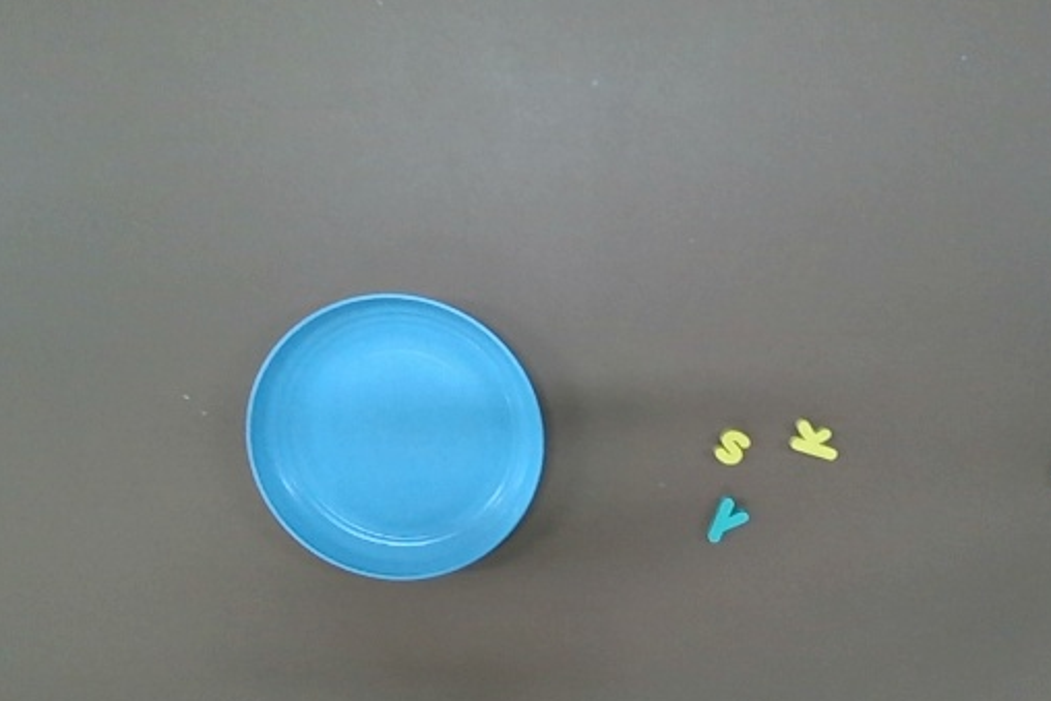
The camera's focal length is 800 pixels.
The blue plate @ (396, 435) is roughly 8 inches across.
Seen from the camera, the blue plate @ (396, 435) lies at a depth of 22 inches.
